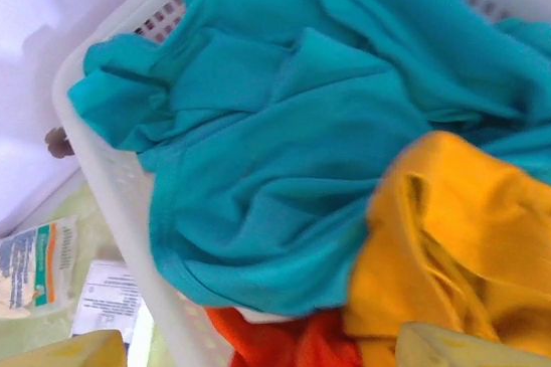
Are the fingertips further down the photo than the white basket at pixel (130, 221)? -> Yes.
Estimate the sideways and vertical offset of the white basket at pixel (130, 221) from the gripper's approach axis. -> The gripper should go 77 millimetres left and 44 millimetres down.
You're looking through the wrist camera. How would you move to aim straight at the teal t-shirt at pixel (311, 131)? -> You'd go 29 millimetres right and 14 millimetres up.
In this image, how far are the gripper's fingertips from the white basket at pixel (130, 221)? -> 165 millimetres away.
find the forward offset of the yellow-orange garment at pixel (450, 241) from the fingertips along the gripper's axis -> It's 53 millimetres.
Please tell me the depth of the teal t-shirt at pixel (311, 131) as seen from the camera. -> Approximately 209 millimetres.
